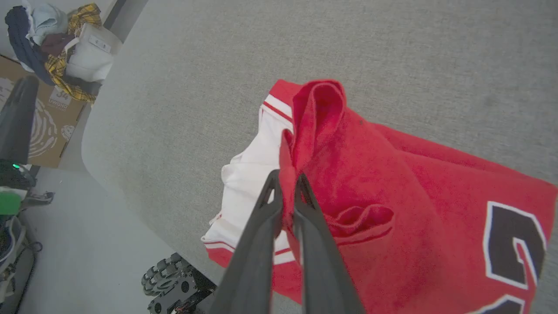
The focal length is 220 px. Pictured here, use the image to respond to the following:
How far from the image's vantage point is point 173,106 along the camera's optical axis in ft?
1.037

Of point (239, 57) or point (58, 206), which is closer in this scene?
point (239, 57)

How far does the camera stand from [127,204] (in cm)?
33.8

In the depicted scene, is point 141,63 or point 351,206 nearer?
point 351,206

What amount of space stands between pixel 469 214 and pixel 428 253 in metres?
0.037

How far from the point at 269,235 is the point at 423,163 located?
0.133 m

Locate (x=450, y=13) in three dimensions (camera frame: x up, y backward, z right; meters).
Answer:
(0.127, -0.184, 0.152)

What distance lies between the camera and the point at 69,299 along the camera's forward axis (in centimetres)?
104.4

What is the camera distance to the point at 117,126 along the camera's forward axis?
0.383 m

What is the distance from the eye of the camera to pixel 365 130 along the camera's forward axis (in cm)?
14.6

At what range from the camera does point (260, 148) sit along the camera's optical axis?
8.47 inches

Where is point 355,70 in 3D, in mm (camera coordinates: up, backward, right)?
(82, -206, 73)

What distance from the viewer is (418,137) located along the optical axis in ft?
0.545

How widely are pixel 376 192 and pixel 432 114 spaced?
0.293 ft

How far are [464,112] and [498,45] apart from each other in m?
0.063

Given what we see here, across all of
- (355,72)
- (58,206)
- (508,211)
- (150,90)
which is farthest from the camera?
(58,206)

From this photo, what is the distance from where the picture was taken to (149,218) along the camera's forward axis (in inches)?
12.03

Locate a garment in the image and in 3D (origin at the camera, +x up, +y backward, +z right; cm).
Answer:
(392, 174), at (-1.2, -13.9, 7.3)
